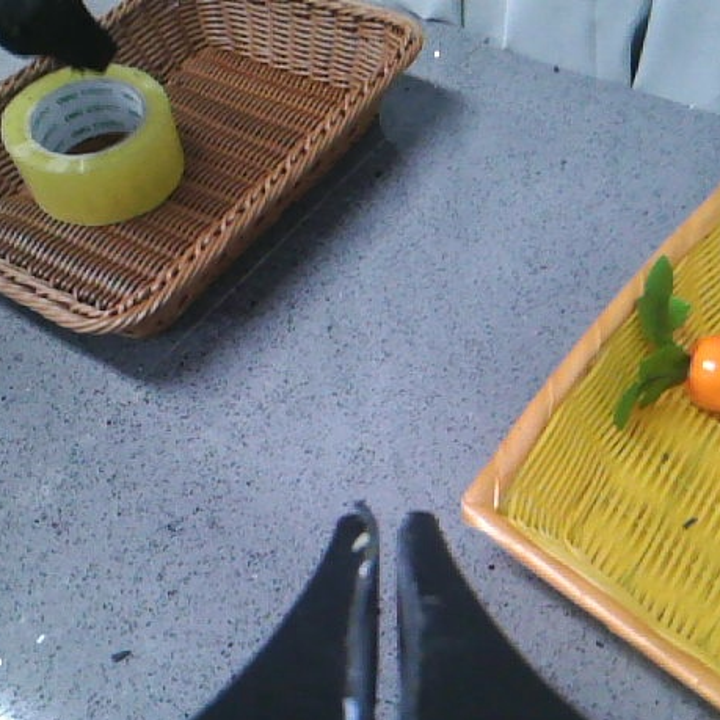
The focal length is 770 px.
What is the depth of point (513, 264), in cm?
51.1
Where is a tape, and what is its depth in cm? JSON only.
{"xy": [107, 157], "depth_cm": 49.5}
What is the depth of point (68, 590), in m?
0.390
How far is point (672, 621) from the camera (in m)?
0.356
